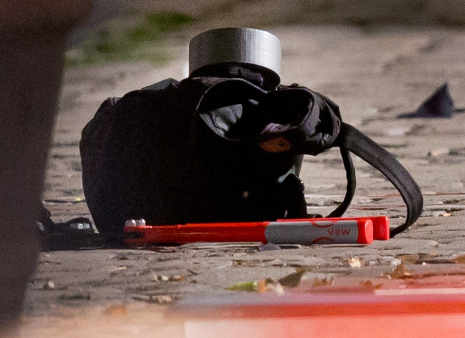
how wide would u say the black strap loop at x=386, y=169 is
About 2.2cm
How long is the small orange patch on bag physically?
About 3.3cm
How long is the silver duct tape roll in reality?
About 10.9cm
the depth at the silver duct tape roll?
About 103.2cm
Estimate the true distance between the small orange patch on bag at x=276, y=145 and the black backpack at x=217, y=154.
About 7.4cm
